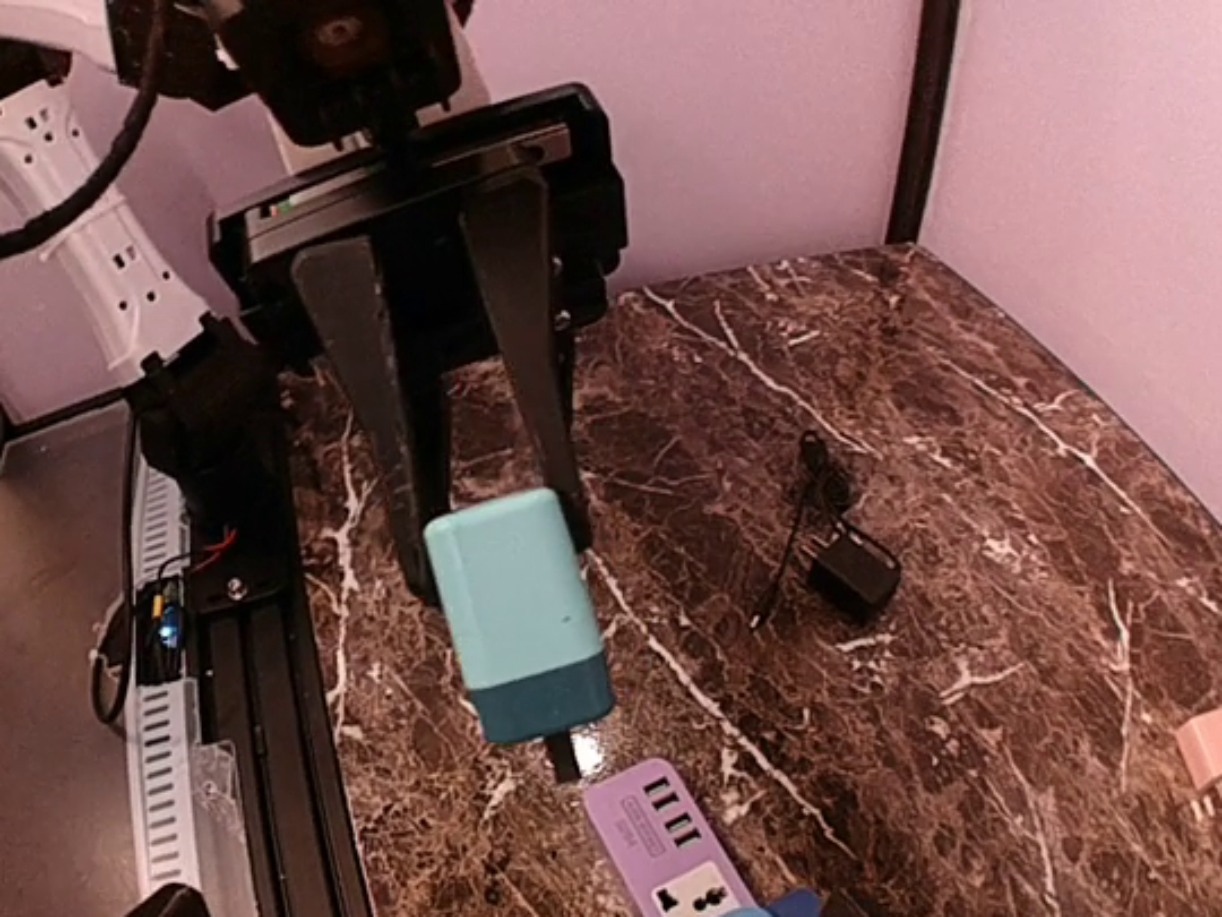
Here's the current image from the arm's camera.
- How long is the teal plug from one end to the other, in centimeters? A rough figure will do. Write numbers in words.
- Five centimetres
- Looking at this photo, is the purple power strip or the teal plug farther from where the picture was taken?
- The purple power strip
